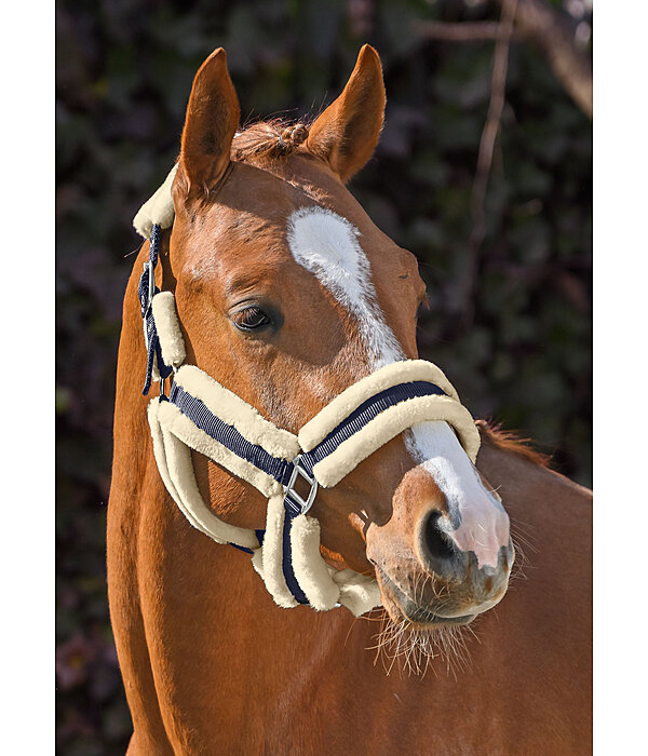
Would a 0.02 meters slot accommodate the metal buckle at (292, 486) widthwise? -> no
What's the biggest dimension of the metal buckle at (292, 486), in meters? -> about 0.07 meters
